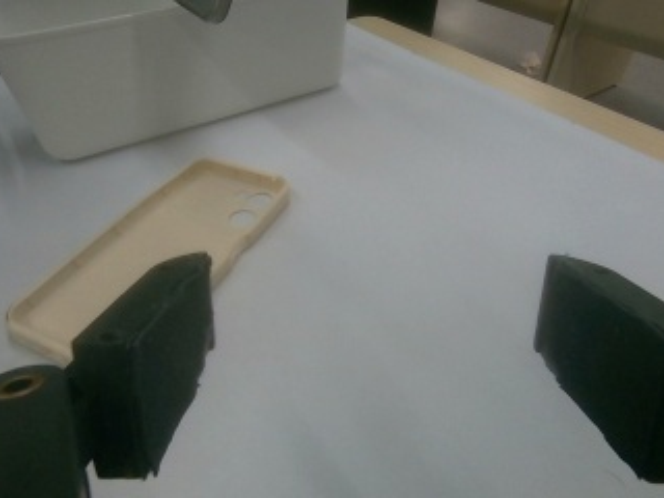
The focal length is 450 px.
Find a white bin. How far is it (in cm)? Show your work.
Location: (154, 63)
Edges: (5, 79), (339, 79)
Size in the image = 339 - 5 = 334 px
Actual size ≈ 25.9 cm
Distance = focal length × actual size / size in the image = 450 × 25.9 / 334 = 34.9 cm
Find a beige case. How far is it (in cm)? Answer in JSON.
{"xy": [154, 250], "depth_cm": 27.1}
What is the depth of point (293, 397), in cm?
20.3
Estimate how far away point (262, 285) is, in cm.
25.2
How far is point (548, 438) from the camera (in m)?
0.188
